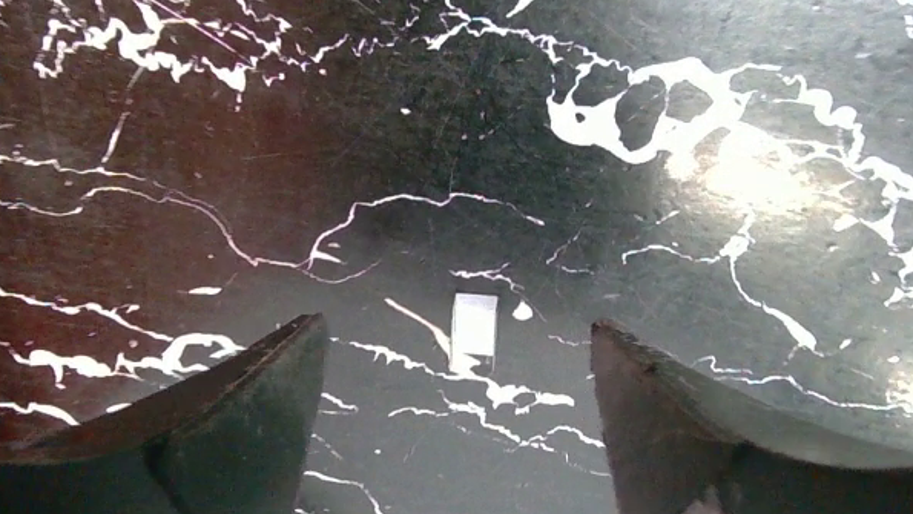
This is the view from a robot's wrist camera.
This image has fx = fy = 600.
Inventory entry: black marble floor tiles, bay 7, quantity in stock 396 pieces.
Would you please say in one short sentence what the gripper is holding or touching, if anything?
The gripper does not appear to be holding anything, as its jaws are open with a gap between them.

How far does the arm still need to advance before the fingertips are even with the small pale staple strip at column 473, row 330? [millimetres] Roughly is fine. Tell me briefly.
Close to 13 mm.

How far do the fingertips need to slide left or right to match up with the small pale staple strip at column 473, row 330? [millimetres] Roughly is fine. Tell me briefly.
Roughly 5 mm to the right.

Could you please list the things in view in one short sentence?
In view are two dark gripper fingers, a small pale rectangular object and a dark surface with white veins.

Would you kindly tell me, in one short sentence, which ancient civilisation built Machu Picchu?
Machu Picchu was built by the Inca civilisation.

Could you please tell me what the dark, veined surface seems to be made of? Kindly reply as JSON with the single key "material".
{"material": "marble or marble-look stone"}

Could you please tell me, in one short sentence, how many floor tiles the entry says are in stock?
The entry says 396 pieces are in stock.

